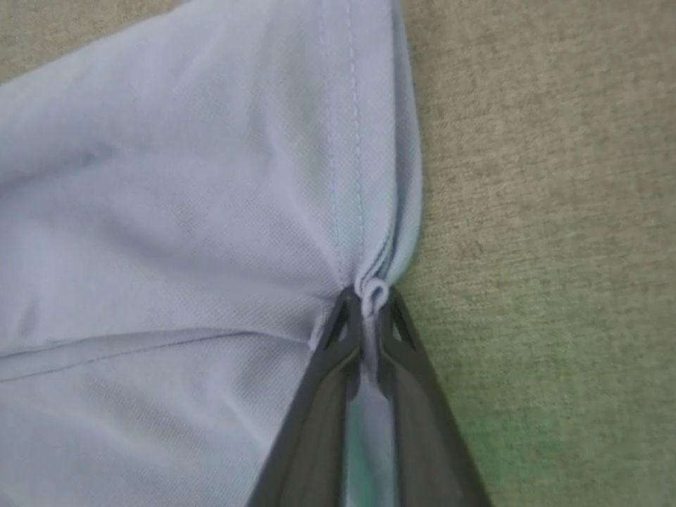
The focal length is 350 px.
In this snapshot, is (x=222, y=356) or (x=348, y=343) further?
(x=222, y=356)

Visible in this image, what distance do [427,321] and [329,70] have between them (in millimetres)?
75

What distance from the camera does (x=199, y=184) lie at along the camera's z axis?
0.358ft

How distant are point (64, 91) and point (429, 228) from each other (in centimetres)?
12.0

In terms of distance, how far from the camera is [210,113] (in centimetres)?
10.3

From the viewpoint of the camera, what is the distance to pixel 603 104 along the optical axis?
8.4cm

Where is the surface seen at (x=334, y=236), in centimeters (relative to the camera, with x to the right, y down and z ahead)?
(-0.1, -0.5, 9.7)

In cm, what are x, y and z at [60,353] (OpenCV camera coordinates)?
(-9.5, 3.4, 12.6)

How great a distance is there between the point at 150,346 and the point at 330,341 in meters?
0.071

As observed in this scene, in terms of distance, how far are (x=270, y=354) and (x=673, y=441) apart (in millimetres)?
112

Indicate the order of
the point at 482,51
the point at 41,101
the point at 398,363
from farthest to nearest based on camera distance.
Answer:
1. the point at 41,101
2. the point at 482,51
3. the point at 398,363

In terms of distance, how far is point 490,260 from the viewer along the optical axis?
0.091m

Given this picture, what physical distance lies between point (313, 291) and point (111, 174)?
0.077 meters

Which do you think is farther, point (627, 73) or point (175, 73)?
point (175, 73)

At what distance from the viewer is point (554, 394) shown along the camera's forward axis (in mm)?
88

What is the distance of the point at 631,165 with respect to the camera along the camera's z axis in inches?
3.22

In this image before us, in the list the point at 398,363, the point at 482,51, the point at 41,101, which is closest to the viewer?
the point at 398,363

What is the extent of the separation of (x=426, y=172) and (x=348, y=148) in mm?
23

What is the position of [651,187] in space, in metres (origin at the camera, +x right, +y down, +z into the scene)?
(0.080, -0.017, 0.080)

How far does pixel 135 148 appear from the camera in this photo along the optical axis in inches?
4.41

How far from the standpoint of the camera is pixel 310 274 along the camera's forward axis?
3.97 inches

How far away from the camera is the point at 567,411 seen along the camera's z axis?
0.087 meters

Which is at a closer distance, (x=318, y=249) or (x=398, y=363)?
(x=398, y=363)
